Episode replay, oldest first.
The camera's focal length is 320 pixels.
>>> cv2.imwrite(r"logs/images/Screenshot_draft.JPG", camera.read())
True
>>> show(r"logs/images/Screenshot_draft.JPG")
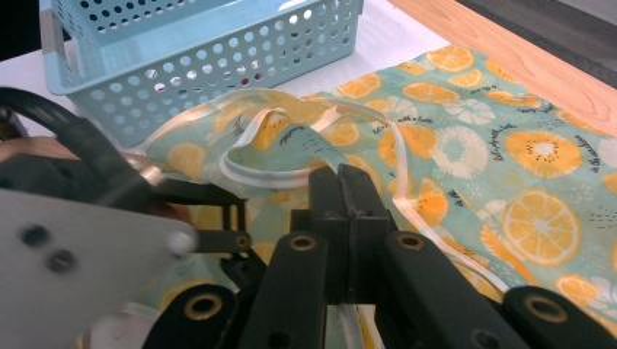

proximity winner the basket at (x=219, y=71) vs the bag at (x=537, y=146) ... bag
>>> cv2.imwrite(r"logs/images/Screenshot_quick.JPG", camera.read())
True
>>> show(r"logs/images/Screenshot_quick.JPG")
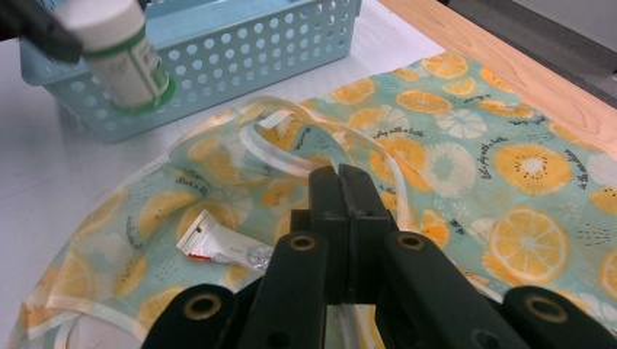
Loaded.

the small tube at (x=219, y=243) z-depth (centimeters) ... 22.0
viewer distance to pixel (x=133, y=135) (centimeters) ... 30.0
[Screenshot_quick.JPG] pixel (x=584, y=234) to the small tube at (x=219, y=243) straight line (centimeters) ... 24.5
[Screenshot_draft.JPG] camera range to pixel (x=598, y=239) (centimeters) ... 20.7
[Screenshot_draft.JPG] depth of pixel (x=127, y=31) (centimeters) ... 40.7
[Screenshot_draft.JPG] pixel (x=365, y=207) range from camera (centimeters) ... 8.7
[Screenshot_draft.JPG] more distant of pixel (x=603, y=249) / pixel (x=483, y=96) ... pixel (x=483, y=96)
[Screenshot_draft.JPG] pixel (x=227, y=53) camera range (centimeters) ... 28.2
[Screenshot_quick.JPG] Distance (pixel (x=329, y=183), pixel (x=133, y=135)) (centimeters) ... 25.9
